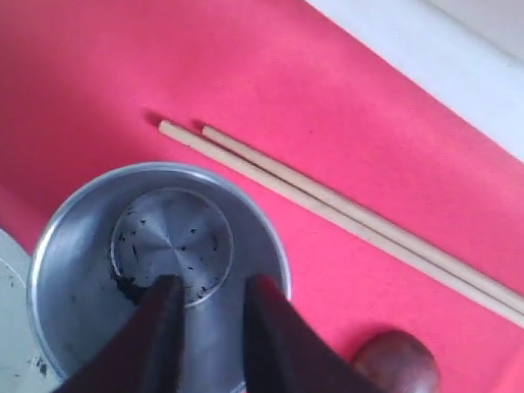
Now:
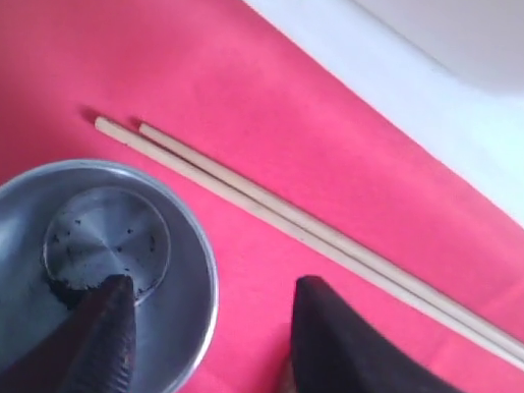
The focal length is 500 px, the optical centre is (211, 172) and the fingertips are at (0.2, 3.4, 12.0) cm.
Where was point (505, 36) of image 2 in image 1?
out of view
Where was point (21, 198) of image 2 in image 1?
[93, 200]
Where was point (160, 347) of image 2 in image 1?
[227, 344]
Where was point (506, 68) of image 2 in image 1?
out of view
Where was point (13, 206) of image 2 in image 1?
[86, 208]
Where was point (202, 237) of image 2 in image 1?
[272, 234]
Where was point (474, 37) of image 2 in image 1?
out of view
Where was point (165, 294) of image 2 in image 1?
[228, 292]
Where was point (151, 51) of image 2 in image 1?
[213, 54]
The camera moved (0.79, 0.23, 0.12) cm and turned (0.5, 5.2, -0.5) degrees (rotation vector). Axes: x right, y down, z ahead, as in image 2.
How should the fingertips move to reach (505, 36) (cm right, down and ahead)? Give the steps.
In image 1: out of view, so can't triangulate
Depth by eye ≈ 17.5 cm
Right of the camera ≈ 10.1 cm
Down from the camera ≈ -4.7 cm
From the fingertips = (right, down, depth) − fingertips = (10.1, -4.7, 17.5) − (0.2, 3.4, 12.0) = (9.9, -8.1, 5.5) cm
Between the fingers? no
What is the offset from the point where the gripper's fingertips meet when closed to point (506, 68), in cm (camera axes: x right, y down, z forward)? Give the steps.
In image 1: out of view, so can't triangulate
Depth by eye ≈ 19.9 cm
Right of the camera = (x − centre x) × depth / focal length = (506 − 211) × 19.9 / 500 = 11.7 cm
Down from the camera = (y − centre y) × depth / focal length = (68 − 172) × 19.9 / 500 = -4.1 cm
From the fingertips = (right, down, depth) − fingertips = (11.7, -4.1, 19.9) − (0.2, 3.4, 12.0) = (11.5, -7.5, 7.9) cm
Between the fingers? no
